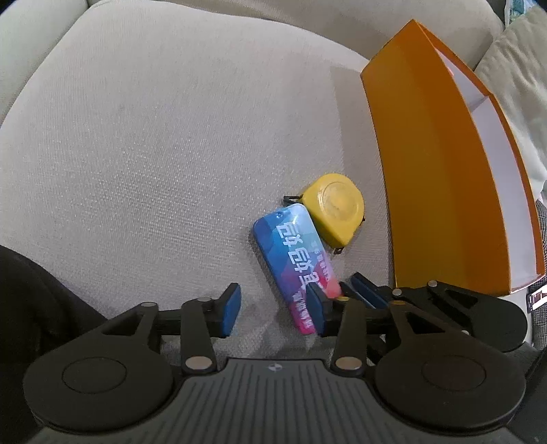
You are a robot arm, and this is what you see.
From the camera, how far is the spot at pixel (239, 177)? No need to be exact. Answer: about 179 millimetres
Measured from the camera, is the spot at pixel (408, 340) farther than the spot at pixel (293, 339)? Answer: no
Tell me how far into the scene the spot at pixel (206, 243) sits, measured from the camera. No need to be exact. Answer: about 160 millimetres
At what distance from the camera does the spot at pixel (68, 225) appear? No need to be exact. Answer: about 125 millimetres
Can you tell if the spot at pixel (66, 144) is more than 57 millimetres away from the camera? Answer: yes
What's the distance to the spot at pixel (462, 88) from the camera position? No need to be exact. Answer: about 252 millimetres
